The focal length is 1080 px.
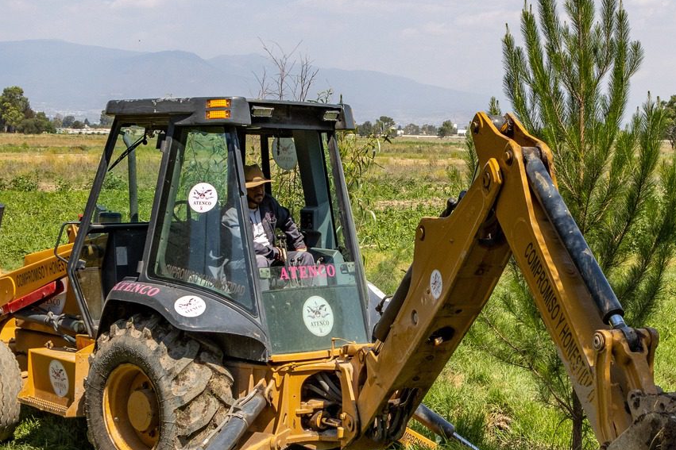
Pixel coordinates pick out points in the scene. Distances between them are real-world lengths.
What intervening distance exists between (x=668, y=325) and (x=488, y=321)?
6.54m

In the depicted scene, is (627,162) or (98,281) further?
(98,281)

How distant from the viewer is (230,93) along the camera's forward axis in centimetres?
780

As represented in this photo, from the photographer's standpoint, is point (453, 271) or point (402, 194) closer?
point (453, 271)

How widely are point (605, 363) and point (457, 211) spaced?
5.13ft

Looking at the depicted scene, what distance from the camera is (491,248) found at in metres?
5.53

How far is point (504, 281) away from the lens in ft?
27.0

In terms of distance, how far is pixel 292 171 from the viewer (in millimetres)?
7920

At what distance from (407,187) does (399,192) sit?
4.56 m

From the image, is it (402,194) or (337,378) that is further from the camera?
(402,194)

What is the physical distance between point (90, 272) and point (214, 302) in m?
1.75

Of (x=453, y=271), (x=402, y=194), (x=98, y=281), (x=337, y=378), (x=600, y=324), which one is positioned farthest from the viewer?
(x=402, y=194)

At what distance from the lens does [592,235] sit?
7391mm

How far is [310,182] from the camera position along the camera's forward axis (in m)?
7.88

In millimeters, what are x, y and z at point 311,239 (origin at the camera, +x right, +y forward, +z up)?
(-172, 7773, -98)

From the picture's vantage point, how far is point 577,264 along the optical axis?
4.74 metres

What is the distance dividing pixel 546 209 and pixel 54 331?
499 centimetres

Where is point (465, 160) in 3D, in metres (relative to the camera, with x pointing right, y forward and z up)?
(0.93, 7.73, 0.46)

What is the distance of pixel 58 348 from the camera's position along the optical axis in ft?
28.6

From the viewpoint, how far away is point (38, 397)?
8560mm

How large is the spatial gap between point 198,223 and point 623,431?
3847 mm

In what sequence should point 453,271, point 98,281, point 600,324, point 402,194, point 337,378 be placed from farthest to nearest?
point 402,194 > point 98,281 > point 337,378 > point 453,271 > point 600,324

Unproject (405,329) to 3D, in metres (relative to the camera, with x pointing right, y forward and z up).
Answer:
(0.39, 6.13, -0.59)
